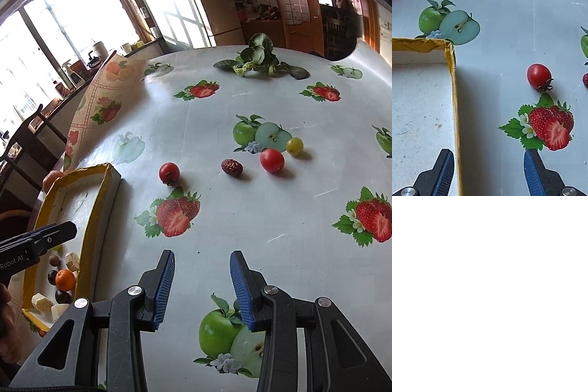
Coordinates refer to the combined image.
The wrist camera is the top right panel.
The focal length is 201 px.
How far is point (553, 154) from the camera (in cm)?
21.2
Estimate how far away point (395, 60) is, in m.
0.225
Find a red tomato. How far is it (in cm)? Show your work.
Position in the image: (538, 76)
Edges: (537, 63), (542, 91)
Span in the image = √((542 - 537)² + (91 - 63)²) = 28 px
Actual span ≈ 3.5 cm
Depth = focal length × actual span / span in the image = 201 × 3.5 / 28 = 25.1 cm
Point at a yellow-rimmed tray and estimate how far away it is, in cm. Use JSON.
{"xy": [453, 97], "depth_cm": 18.0}
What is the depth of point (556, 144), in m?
0.218
